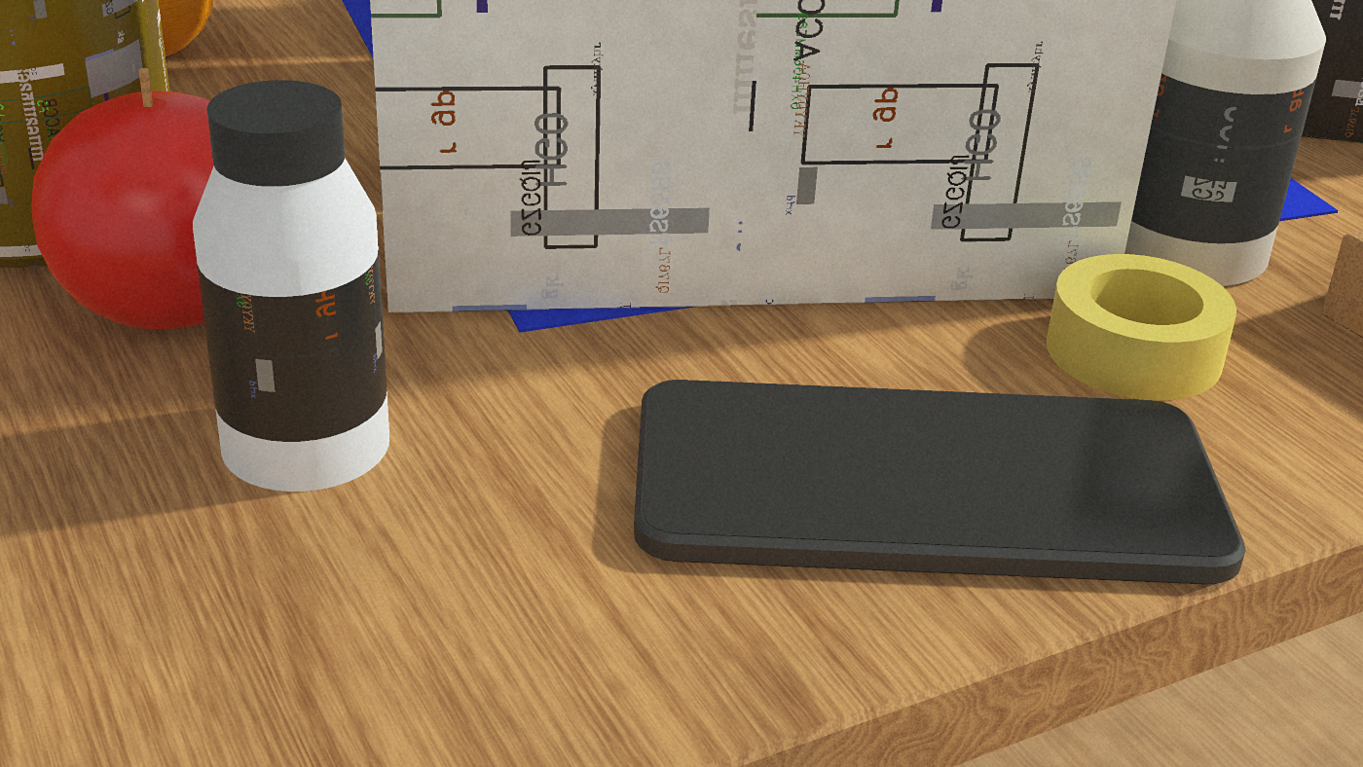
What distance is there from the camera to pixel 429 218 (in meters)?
0.48

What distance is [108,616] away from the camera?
0.38 metres

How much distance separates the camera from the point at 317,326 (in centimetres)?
40.1

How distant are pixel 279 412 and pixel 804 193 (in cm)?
16.5

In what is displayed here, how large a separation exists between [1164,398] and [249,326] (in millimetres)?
247

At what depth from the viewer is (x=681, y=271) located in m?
0.50

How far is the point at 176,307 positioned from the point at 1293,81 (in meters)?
0.32

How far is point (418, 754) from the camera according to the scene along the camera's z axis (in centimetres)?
35.0

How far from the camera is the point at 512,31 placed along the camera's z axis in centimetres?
45.3

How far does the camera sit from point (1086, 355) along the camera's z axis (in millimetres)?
477

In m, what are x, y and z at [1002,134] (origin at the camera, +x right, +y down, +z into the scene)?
(0.091, -0.071, 0.486)

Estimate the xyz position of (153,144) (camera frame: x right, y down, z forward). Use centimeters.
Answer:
(-13.8, -6.3, 44.9)

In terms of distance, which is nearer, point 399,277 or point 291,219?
point 291,219

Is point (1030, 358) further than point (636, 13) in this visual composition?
Yes

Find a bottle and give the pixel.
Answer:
[290, 291]

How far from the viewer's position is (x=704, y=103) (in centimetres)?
47.1

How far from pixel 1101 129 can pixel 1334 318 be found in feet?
0.32

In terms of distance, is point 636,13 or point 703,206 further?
point 703,206
